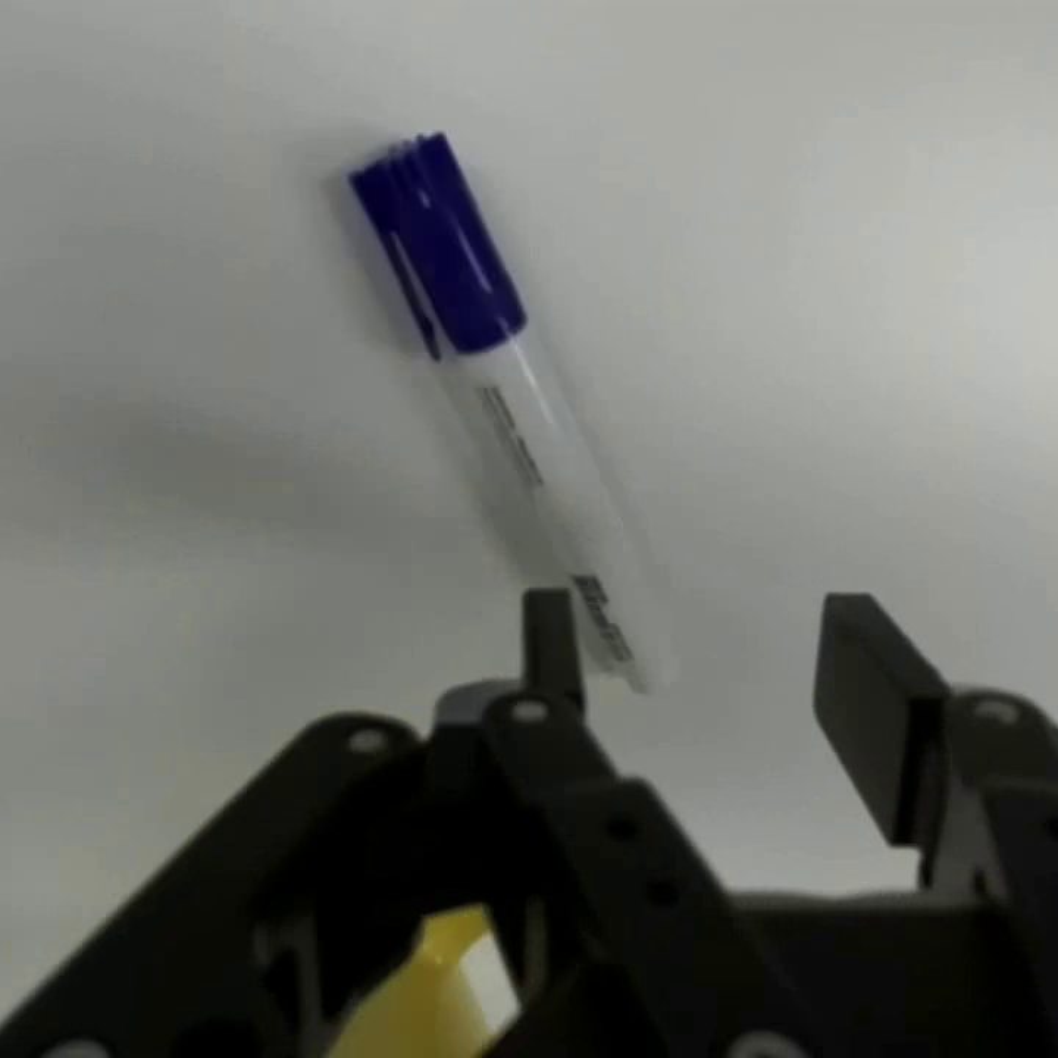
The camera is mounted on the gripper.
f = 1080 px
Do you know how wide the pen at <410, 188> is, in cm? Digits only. 1.8
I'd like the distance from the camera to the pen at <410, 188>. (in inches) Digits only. 7.7
